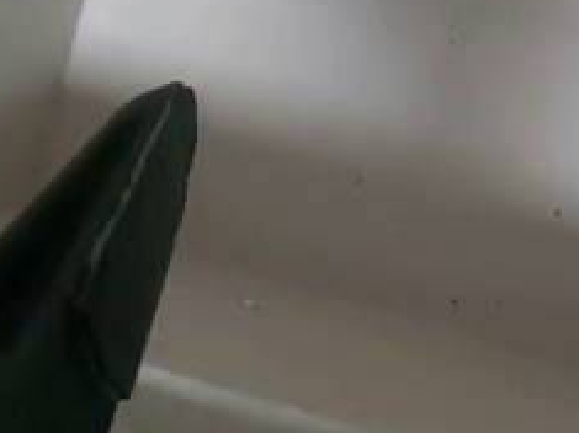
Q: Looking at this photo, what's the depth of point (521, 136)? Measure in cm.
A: 33.5 centimeters.
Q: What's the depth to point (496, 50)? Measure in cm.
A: 33.4 centimeters.
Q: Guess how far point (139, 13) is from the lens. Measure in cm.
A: 36.5 centimeters.
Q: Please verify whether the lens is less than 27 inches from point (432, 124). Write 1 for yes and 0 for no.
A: 1
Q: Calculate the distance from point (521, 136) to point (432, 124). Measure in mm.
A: 39 millimeters.
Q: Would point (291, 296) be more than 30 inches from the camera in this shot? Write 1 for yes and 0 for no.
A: 0
